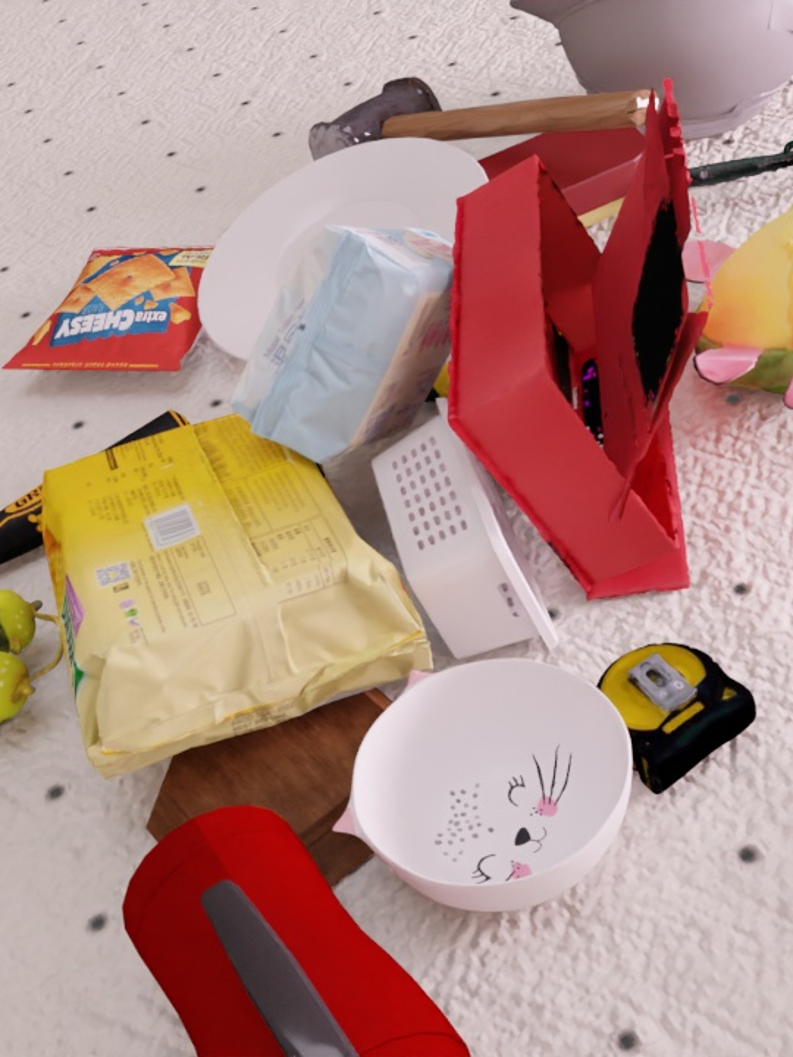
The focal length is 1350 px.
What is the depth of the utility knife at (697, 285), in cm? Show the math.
Edges: (435, 396), (730, 249)
Real span across the line of sight ≈ 20.5 cm
Span in the image = √((730 - 435)² + (396 - 249)²) = 330 px
Depth = focal length × real span / span in the image = 1350 × 20.5 / 330 = 83.9 cm
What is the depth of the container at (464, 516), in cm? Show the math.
Edges: (440, 405), (549, 648)
Real span across the line of sight ≈ 13.2 cm
Span in the image = √((549 - 440)² + (648 - 405)²) = 266 px
Depth = focal length × real span / span in the image = 1350 × 13.2 / 266 = 67.0 cm
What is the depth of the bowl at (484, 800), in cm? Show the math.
Edges: (350, 787), (631, 787)
Real span across the line of sight ≈ 11.7 cm
Span in the image = 631 - 350 = 281 px
Depth = focal length × real span / span in the image = 1350 × 11.7 / 281 = 56.2 cm
